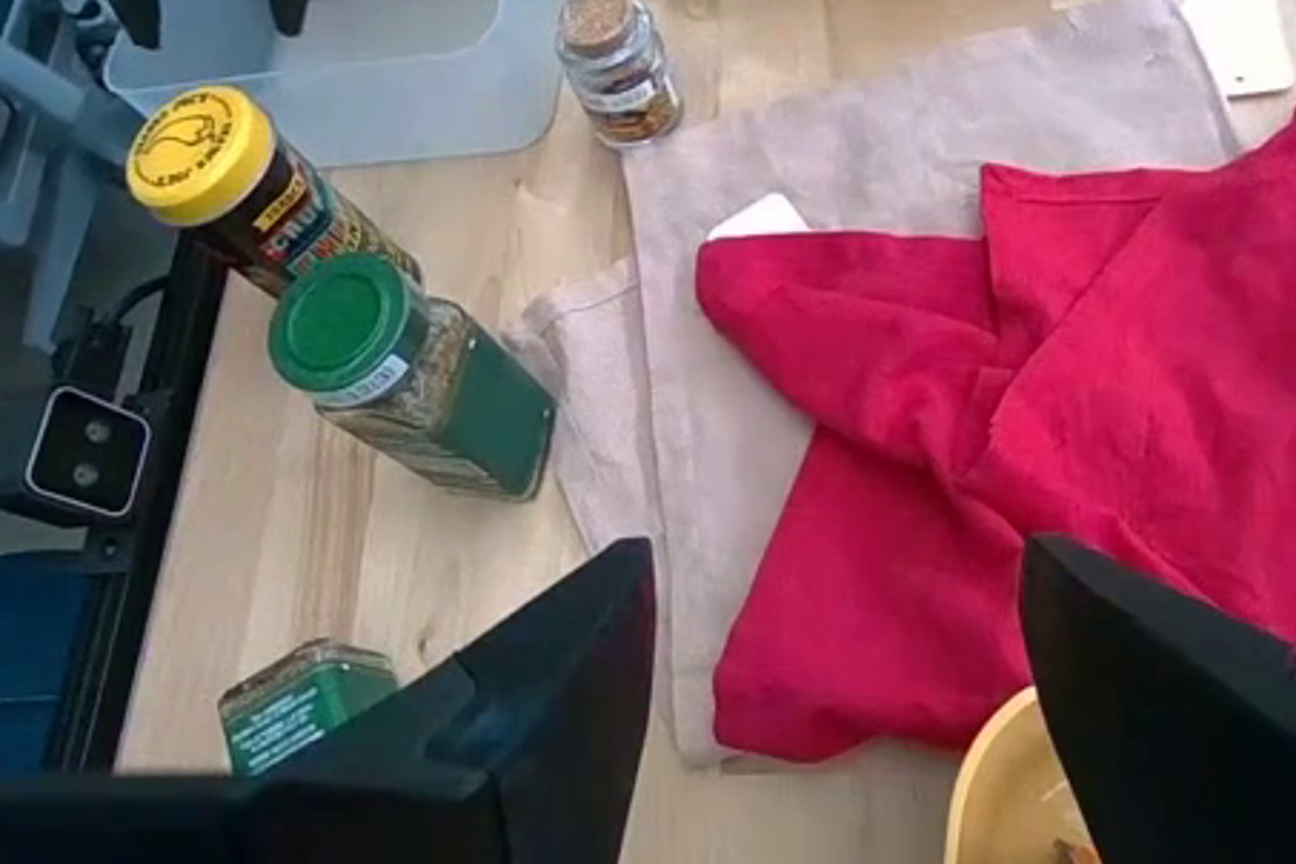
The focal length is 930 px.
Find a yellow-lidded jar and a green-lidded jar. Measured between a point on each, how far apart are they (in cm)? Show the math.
Yellow-lidded jar: pixel (224, 181), depth: about 29.9 cm
Green-lidded jar: pixel (416, 381), depth: about 27.2 cm
Difference across the image: about 9.8 cm
Depth difference = 29.9 - 27.2 = 2.7 cm
Total distance = sqrt(difference across the image^2 + depth difference^2) = sqrt(9.8^2 + 2.7^2) = 10.2 cm
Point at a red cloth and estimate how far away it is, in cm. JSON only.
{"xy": [1254, 370], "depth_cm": 29.3}
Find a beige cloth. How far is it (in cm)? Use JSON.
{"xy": [1077, 92], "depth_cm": 36.0}
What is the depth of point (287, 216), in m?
0.321
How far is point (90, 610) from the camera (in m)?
0.371
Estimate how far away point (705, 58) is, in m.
0.417
